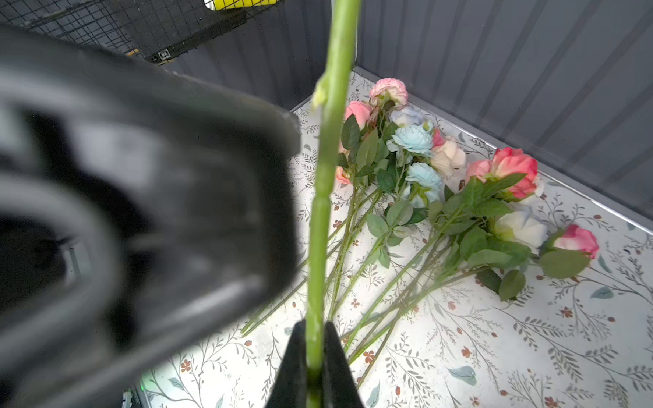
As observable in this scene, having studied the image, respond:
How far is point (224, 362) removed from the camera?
1.209ft

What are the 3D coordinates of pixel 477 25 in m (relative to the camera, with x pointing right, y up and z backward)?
(0.265, 0.295, -0.437)

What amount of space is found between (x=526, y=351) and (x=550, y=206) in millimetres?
232

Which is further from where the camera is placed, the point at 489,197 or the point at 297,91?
the point at 297,91

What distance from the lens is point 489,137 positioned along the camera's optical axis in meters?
0.536

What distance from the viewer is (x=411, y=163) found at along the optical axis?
443 millimetres

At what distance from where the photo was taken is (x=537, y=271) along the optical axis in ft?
1.292

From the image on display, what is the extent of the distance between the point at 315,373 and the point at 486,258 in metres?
0.366

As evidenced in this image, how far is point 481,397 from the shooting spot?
33.0cm

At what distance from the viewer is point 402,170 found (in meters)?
0.448

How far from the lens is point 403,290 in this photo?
396 mm

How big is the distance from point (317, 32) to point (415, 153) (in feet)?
1.296

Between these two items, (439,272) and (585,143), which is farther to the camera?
(585,143)

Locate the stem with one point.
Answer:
[321,224]

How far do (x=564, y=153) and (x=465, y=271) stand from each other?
0.292m

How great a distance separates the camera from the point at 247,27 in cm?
47.3

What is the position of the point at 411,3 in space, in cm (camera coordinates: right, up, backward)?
(17.1, 38.1, -49.5)

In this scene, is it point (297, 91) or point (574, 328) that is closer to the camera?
point (574, 328)
